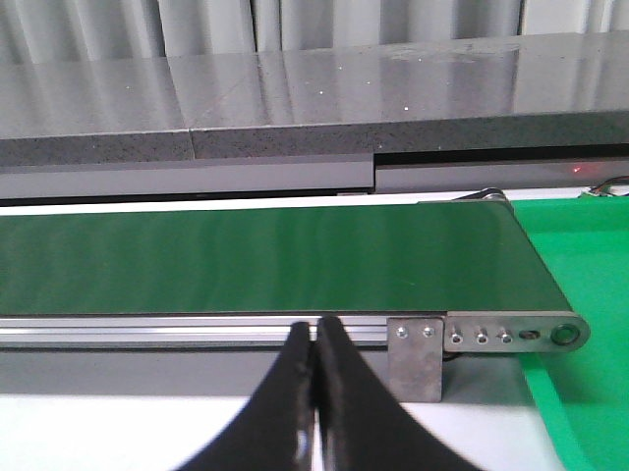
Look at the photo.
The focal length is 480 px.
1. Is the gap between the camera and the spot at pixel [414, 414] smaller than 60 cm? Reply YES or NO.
YES
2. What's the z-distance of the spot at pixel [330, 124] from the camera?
57.3 cm
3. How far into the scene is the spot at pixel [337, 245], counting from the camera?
37.0 cm
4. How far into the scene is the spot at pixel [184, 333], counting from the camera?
31.1 cm
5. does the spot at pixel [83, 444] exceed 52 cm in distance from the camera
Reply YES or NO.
NO
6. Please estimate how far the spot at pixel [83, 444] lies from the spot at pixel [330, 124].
40.5 cm
